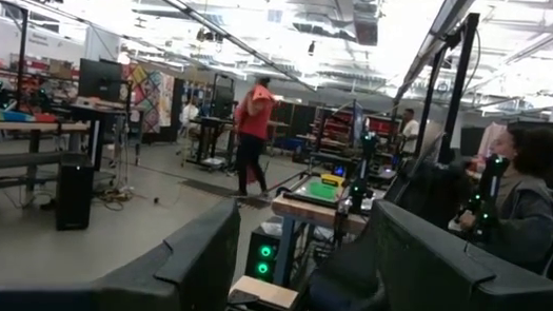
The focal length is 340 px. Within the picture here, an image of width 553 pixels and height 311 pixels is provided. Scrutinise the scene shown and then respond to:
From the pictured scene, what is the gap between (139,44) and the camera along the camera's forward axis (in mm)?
5921

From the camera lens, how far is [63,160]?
3.139m

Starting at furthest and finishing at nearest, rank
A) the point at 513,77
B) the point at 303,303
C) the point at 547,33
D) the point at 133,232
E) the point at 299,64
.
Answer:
the point at 299,64 > the point at 513,77 > the point at 547,33 > the point at 133,232 > the point at 303,303

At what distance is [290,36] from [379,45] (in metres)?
1.453

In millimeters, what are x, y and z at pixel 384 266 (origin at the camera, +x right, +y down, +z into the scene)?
(30, 30, 93)

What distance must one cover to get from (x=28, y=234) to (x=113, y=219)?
75.5 centimetres

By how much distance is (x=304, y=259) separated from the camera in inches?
104.92

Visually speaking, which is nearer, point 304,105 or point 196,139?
point 304,105

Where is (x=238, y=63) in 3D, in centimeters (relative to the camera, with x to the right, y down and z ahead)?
(-66.9, -161.7, 602.9)

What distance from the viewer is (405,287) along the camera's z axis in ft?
0.269

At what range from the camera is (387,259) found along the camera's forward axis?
9.1 centimetres

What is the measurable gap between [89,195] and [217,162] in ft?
10.355

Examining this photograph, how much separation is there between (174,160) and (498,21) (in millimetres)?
5481

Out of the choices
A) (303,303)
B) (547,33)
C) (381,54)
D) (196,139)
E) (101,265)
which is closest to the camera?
(303,303)

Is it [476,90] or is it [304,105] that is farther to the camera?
[304,105]

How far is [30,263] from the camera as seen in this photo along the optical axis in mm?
2409

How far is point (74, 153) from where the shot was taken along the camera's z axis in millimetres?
3447

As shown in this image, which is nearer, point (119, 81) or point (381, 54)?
point (119, 81)

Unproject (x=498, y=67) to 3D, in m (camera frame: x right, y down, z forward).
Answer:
(3.066, -1.207, 4.664)

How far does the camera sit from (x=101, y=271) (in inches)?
97.20

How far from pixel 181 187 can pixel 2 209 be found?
2.232 m

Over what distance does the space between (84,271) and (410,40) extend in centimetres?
495.4

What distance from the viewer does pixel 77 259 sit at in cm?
256.0
